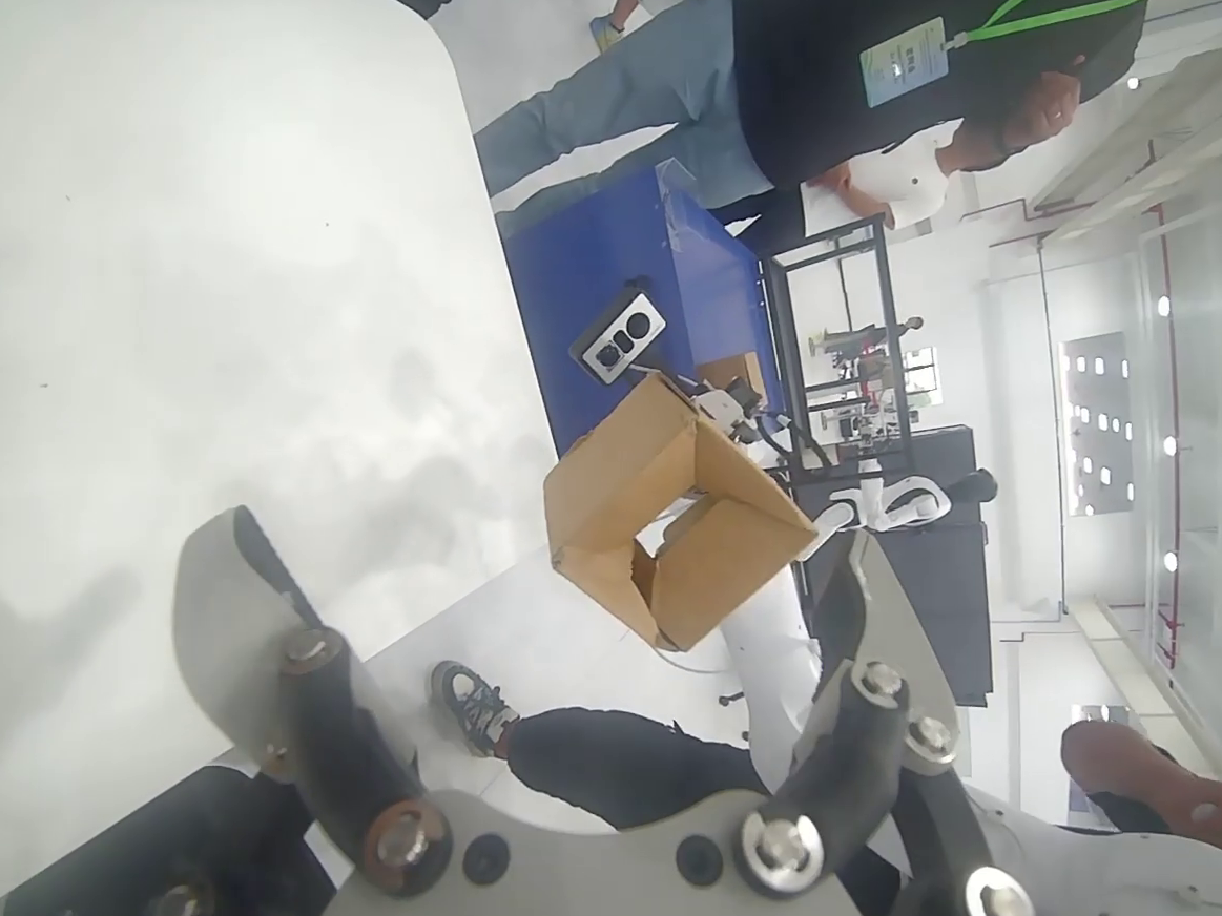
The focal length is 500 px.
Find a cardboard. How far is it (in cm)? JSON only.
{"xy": [657, 452], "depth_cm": 19.5}
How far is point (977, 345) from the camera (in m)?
5.660
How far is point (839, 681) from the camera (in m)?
0.084
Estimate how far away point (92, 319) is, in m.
0.265
